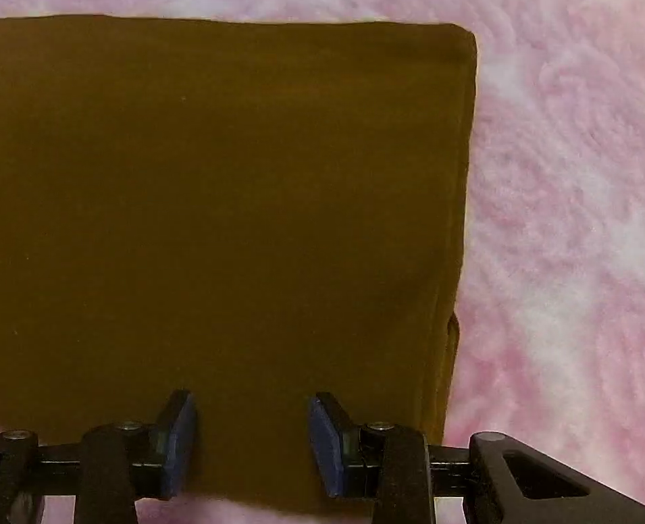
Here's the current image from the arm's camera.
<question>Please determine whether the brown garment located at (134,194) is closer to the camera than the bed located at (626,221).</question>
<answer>Yes</answer>
